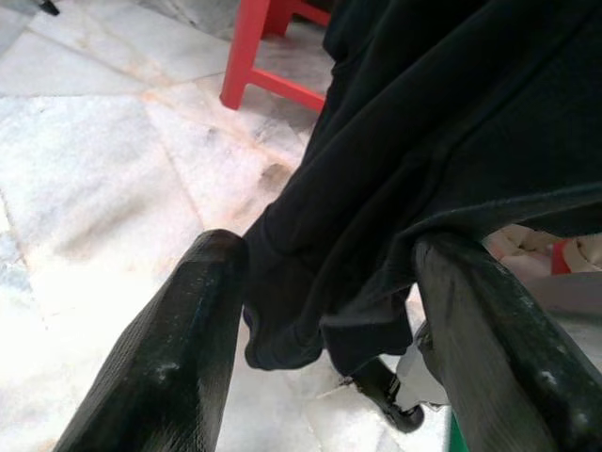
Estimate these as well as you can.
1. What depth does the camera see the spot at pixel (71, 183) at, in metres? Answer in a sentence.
The camera is 0.716 m from the spot at pixel (71, 183).
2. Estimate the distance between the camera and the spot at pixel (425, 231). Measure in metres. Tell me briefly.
Close to 0.094 m.
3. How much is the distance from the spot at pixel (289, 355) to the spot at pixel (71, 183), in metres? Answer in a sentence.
It's about 0.668 m.
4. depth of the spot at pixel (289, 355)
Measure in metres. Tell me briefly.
Somewhere near 0.230 m.
